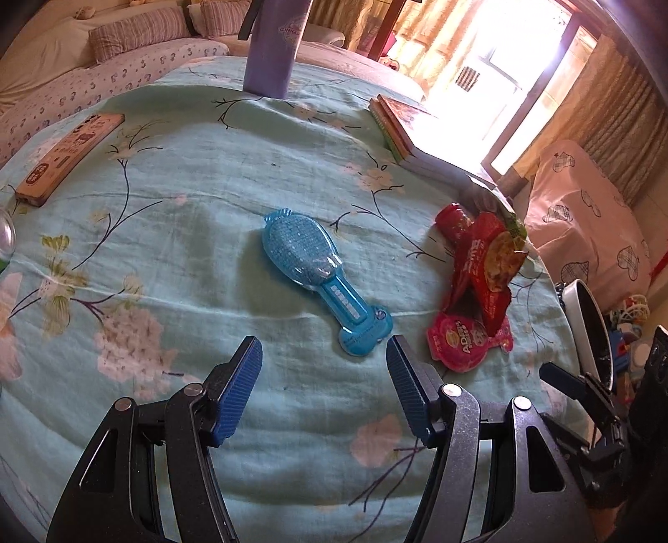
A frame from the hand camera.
Input: Say the depth of pixel (124, 197). Reply in plain English.
Output: Estimated at 151mm.
Input: Is pixel (183, 405) farther from the camera than pixel (155, 212), or is it the other way around? Reply in plain English.
Output: Looks like pixel (155, 212).
Input: How far from the camera would you say pixel (495, 168) is? Reply in plain English.
Output: Looks like 1739mm.
Input: does pixel (382, 244) sit closer to the lens than pixel (376, 356) does
Output: No
